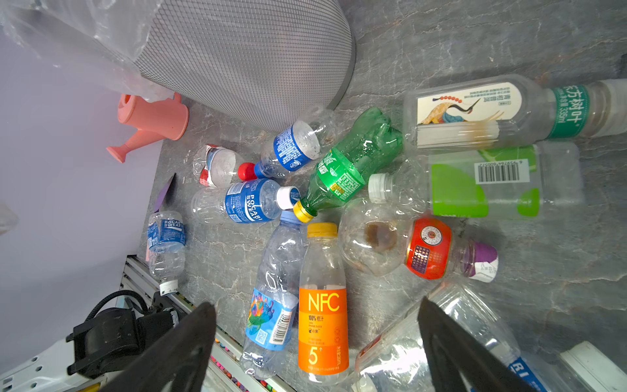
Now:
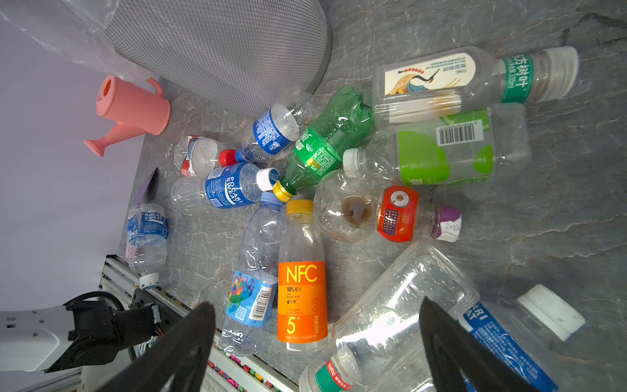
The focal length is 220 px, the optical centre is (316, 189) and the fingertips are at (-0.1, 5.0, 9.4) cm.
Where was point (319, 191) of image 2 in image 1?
[343, 218]
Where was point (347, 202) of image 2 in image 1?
[371, 228]
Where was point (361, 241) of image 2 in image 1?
[387, 274]
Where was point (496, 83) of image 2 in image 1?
[544, 116]
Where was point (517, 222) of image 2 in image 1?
[559, 265]
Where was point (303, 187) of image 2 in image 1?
[324, 209]
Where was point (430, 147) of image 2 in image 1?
[468, 184]
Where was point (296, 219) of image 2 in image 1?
[317, 242]
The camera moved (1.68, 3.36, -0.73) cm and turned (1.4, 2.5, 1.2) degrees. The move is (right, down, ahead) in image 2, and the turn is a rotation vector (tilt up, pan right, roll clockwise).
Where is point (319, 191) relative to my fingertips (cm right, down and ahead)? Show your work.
Match in image 1: (343, 218)
Lens distortion: small
Corrected for the turn = (343, 218) rotated by (-1.4, -2.5, -1.2) degrees = (334, 223)
Shift in y = 223 − 191 = 32 px
Pixels from centre = 223 − 189 = 34 px
Depth = (focal length × move down − pixels from centre × move ahead) ÷ shift = (220 × 3.36 − 34 × (-0.73)) ÷ 32 = (739.2 − (-24.82)) ÷ 32 = 764.02 ÷ 32 = 23.9 cm
Right of the camera = (x − centre x) × depth ÷ focal length = (319 − 316) × 23.9 ÷ 220 = 0.3 cm
Down from the camera = (y − centre y) × depth ÷ focal length = (191 − 189) × 23.9 ÷ 220 = 0.2 cm
Offset = (right, down, depth) − fingertips = (0.3, 0.2, 23.9) − (-0.1, 5.0, 9.4) = (0.4, -4.8, 14.5) cm
Would closing now pinch that exact spot? no
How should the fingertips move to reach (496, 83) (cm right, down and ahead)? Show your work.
Match in image 1: (544, 116)
Lens distortion: small
Corrected for the turn = (544, 116) rotated by (-1.4, -2.5, -1.2) degrees = (522, 120)
Shift in y = 120 − 83 = 37 px
Pixels from centre = 120 − 189 = -69 px
Depth = (focal length × move down − pixels from centre × move ahead) ÷ shift = (220 × 3.36 − (-69) × (-0.73)) ÷ 37 = (739.2 − 50.37) ÷ 37 = 688.83 ÷ 37 = 18.6 cm
Right of the camera ≈ 15.2 cm
Down from the camera ≈ -8.3 cm
Offset = (right, down, depth) − fingertips = (15.2, -8.3, 18.6) − (-0.1, 5.0, 9.4) = (15.3, -13.3, 9.2) cm
Would closing now pinch that exact spot? no
